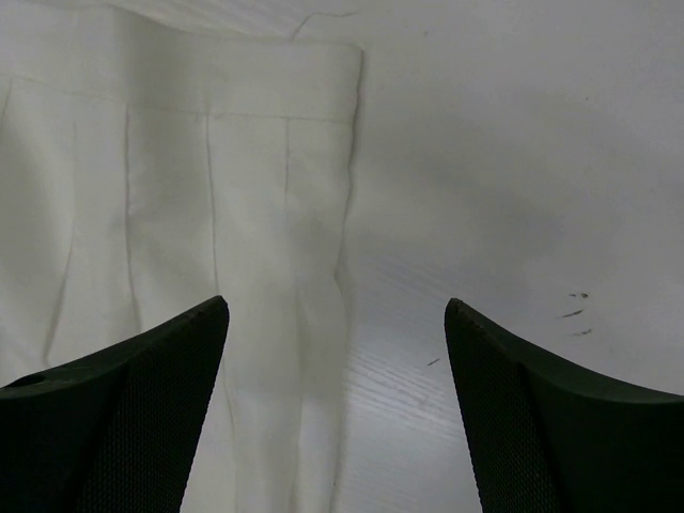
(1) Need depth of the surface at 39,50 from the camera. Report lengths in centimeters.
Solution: 18.3 centimeters
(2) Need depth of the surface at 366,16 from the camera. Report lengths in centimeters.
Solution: 18.7 centimeters
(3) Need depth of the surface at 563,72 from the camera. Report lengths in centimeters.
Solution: 19.7 centimeters
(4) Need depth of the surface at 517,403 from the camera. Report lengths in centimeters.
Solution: 8.4 centimeters
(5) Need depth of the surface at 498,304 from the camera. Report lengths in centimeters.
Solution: 22.5 centimeters
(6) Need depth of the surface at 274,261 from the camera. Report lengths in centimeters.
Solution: 21.3 centimeters
